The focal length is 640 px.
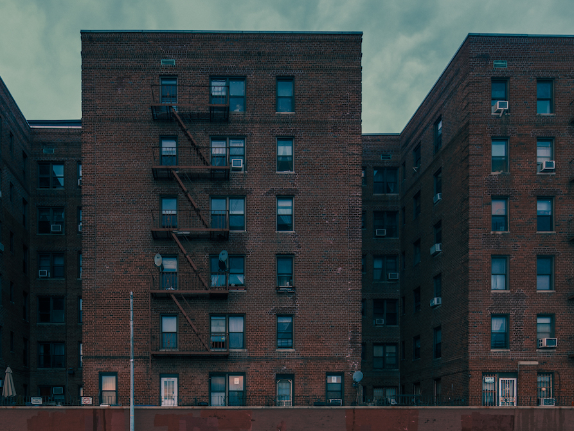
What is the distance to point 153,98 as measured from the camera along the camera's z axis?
1308 inches

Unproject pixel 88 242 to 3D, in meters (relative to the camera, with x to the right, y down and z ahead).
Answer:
(-10.38, 1.40, 32.67)

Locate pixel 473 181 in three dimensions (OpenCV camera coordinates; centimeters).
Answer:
(973, -181, 3515)

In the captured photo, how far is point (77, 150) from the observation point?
44.4 meters

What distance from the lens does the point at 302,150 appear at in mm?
34325

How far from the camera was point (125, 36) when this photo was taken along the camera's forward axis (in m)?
33.3

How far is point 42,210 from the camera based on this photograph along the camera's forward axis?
1743 inches

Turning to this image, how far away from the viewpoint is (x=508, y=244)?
116 ft

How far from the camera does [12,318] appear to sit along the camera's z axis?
38.9m

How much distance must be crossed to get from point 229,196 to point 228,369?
8913mm

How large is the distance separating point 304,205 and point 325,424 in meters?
12.0

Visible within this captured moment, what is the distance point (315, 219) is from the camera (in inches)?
1345

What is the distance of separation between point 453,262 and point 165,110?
1812 centimetres

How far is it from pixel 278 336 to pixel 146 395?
7347 mm

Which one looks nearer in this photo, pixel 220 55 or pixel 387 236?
pixel 220 55

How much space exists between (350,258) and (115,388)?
1376 centimetres

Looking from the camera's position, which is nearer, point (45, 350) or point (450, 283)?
point (450, 283)

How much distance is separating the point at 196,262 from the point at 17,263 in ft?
48.8

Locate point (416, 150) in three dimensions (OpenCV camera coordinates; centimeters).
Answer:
(879, -452, 4535)

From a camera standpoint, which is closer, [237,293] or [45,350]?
[237,293]

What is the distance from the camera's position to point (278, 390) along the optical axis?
109 ft
